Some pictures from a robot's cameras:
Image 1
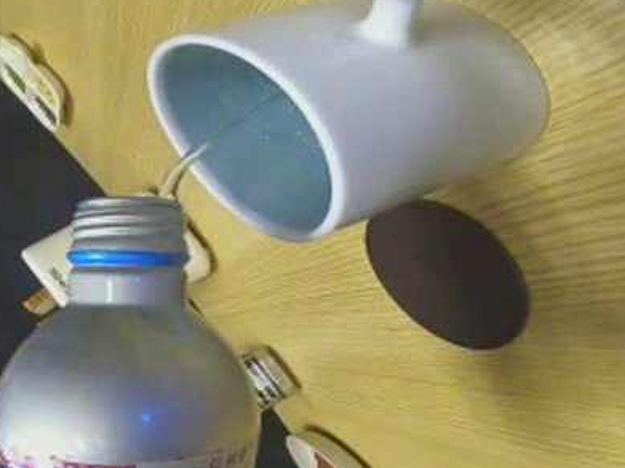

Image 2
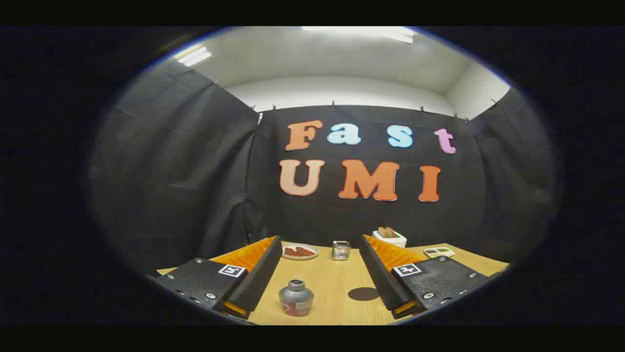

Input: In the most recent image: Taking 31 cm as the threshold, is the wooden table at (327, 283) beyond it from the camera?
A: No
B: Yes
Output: B: Yes
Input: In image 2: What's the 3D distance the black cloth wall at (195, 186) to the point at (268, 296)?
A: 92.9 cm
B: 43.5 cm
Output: A: 92.9 cm
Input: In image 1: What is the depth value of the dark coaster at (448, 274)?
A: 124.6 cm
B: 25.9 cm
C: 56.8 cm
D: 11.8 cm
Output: B: 25.9 cm
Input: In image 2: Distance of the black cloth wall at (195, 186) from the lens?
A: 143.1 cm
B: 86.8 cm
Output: B: 86.8 cm
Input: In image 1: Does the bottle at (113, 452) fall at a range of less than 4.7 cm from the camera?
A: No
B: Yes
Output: A: No
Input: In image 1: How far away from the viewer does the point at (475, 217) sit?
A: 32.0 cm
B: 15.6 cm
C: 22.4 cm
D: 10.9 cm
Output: C: 22.4 cm
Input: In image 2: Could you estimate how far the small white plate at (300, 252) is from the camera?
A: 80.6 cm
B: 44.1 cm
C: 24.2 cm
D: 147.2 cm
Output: A: 80.6 cm
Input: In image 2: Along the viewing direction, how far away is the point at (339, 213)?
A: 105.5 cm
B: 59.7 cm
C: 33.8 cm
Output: A: 105.5 cm
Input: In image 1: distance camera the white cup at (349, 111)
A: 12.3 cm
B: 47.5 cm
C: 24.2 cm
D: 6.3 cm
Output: A: 12.3 cm
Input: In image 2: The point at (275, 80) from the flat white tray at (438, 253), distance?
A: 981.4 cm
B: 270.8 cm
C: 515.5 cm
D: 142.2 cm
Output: B: 270.8 cm
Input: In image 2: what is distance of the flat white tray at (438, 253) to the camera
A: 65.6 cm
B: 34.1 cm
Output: A: 65.6 cm
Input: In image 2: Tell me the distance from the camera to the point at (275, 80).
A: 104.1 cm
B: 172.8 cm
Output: B: 172.8 cm
